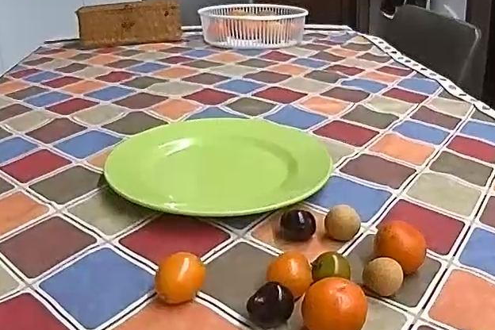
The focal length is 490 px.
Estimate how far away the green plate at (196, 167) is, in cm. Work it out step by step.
True span ≈ 21.9 cm
Edges: (105, 167), (331, 167)
Span in pixels = 331 − 105 = 226 px
Distance = focal length × true span / span in pixels = 490 × 21.9 / 226 = 47.5 cm
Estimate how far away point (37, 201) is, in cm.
45.8
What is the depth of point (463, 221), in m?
0.386
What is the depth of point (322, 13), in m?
2.528
